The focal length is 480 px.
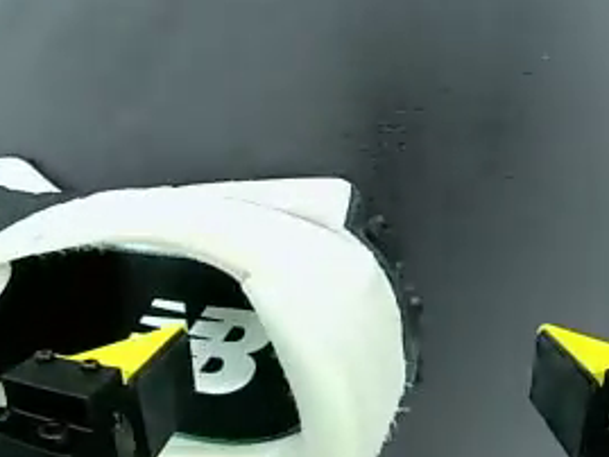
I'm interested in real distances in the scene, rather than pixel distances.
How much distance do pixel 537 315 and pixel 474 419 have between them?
0.180 ft

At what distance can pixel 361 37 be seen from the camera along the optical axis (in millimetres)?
182

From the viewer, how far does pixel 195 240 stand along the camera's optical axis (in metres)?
0.10

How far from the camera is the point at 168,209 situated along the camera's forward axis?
0.10m

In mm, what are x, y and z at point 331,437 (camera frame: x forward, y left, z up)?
(81, -4, -38)

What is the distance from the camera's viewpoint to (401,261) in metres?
0.19

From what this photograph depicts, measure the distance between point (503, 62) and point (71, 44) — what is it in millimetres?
196

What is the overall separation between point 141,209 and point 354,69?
11.5 centimetres

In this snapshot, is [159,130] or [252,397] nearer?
[252,397]

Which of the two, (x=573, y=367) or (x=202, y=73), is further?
(x=202, y=73)

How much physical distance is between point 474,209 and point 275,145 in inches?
3.32

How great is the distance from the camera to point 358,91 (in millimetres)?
184

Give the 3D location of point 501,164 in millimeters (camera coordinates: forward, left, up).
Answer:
(182, -80, 25)

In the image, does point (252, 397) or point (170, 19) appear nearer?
point (252, 397)

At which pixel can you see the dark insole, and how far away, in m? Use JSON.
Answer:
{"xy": [222, 358], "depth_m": 0.149}

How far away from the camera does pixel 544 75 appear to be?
176mm

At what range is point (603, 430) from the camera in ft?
0.23

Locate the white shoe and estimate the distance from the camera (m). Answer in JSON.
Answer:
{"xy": [327, 281], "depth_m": 0.096}

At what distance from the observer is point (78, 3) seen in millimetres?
192
